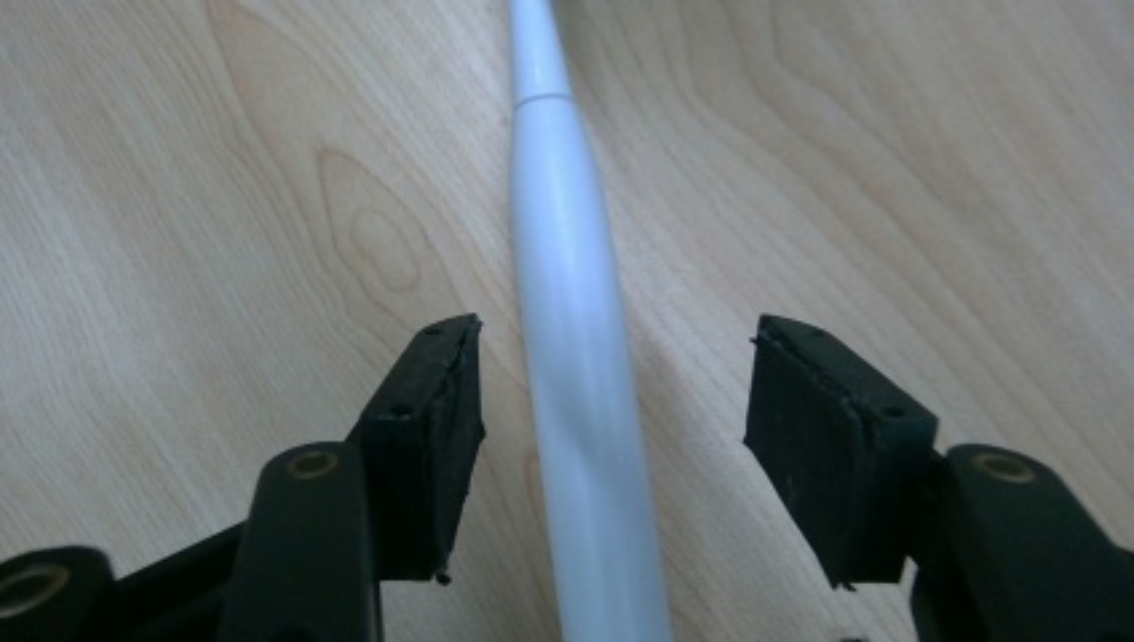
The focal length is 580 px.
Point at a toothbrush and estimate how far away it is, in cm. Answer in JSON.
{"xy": [581, 370], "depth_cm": 13.1}
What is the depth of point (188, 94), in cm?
15.5
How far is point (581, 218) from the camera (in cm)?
13.6
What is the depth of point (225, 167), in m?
0.153
